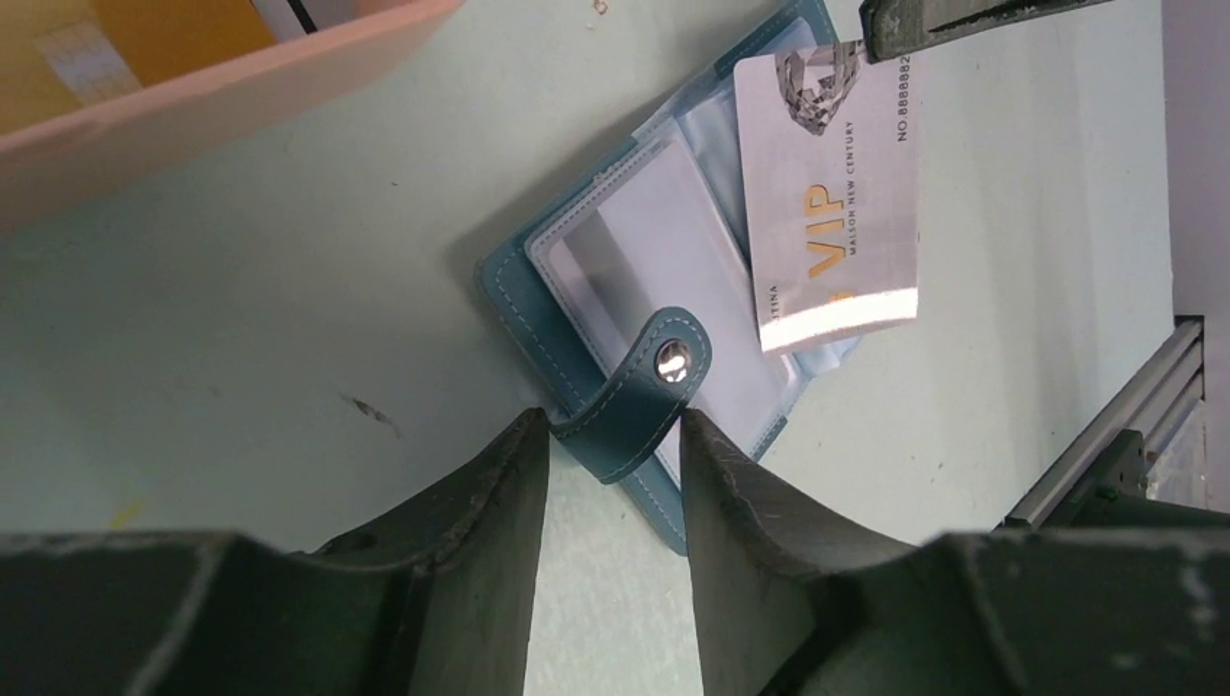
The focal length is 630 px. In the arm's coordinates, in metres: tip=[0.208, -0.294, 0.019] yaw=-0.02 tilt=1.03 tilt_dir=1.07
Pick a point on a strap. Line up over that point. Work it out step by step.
Strap: pixel (638, 399)
Where the gripper would land: (611, 424)
Offset right in the image ≈ -0.002 m
Offset up in the image ≈ 0.007 m
Image right, in the arm's axes = (cos(yaw), sin(yaw)) = (cos(-0.02), sin(-0.02)) = (1.000, -0.020)
Image up, in the arm's axes = (-sin(yaw), cos(yaw)) = (0.020, 1.000)
Move = offset right · image right + offset up · image up = -0.002 · (1.000, -0.020) + 0.007 · (0.020, 1.000) = (-0.002, 0.007) m
Target = tip + move = (0.208, -0.294) + (-0.002, 0.007) = (0.206, -0.287) m
Length of the move = √((-0.002)² + 0.007²) = 0.007 m
Lined up before moving (within 0.02 m)? 0.007 < 0.02, so yes
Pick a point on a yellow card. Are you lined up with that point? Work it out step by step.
Yellow card: pixel (131, 36)
Where the gripper would land: (611, 424)
Offset right in the image ≈ -0.090 m
Offset up in the image ≈ 0.067 m
Image right, in the arm's axes = (cos(yaw), sin(yaw)) = (cos(-0.02), sin(-0.02)) = (1.000, -0.020)
Image up, in the arm's axes = (-sin(yaw), cos(yaw)) = (0.020, 1.000)
Move = offset right · image right + offset up · image up = -0.090 · (1.000, -0.020) + 0.067 · (0.020, 1.000) = (-0.089, 0.069) m
Target = tip + move = (0.208, -0.294) + (-0.089, 0.069) = (0.119, -0.225) m
Length of the move = √((-0.089)² + 0.069²) = 0.113 m
Lined up (within 0.02 m)? 0.113 ≥ 0.02, so no
